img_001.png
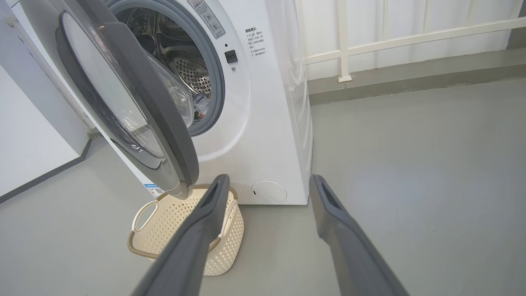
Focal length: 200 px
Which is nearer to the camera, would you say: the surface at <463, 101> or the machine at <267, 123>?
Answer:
Should be the machine at <267, 123>.
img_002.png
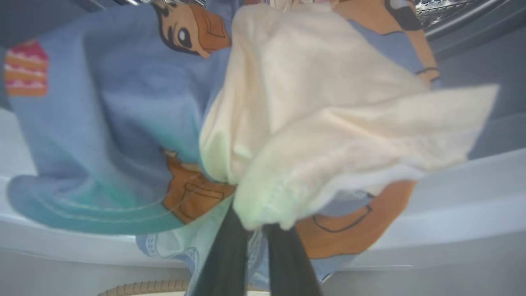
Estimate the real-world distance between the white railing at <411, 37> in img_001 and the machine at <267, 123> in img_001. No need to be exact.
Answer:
Best guess: 1065 mm.
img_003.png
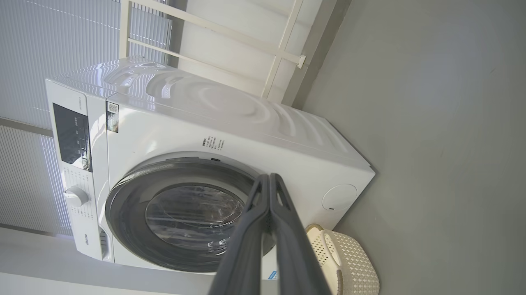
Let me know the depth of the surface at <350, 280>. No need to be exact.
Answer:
443 mm or so.
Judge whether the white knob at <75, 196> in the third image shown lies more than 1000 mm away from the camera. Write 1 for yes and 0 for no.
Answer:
0
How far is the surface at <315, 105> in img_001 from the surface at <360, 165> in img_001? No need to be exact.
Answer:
Roughly 593 mm in a straight line.
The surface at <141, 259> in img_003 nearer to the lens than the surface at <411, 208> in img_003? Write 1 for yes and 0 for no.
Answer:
0
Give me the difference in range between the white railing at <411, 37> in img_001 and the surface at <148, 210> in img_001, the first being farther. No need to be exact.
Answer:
It's 158 mm farther away.
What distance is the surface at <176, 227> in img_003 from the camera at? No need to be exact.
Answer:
Depth: 612 mm.
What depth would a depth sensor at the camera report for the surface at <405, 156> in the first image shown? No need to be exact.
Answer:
The depth is 675 mm.
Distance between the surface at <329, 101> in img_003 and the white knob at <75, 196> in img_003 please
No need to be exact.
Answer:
About 997 mm, straight-line.
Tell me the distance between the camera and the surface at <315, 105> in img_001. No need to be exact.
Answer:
The surface at <315, 105> in img_001 sits about 1199 mm away.
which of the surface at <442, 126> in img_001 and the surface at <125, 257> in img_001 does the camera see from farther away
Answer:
Looks like the surface at <442, 126> in img_001.
